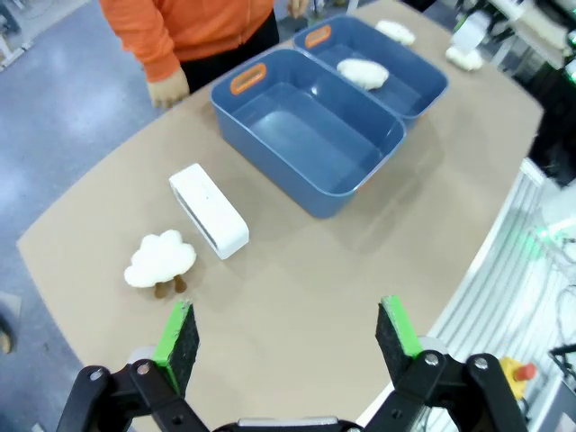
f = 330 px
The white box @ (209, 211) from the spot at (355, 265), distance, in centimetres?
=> Around 23.1 centimeters.
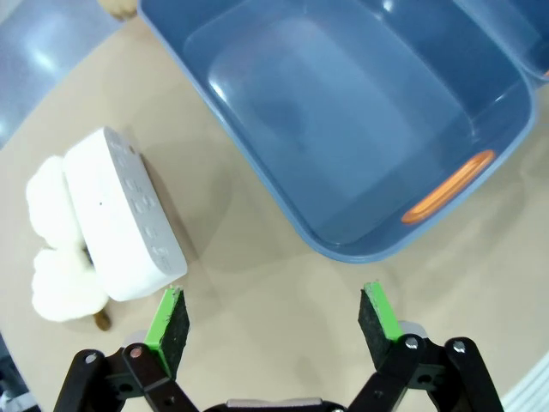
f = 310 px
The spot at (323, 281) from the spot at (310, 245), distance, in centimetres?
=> Around 10.3 centimeters.
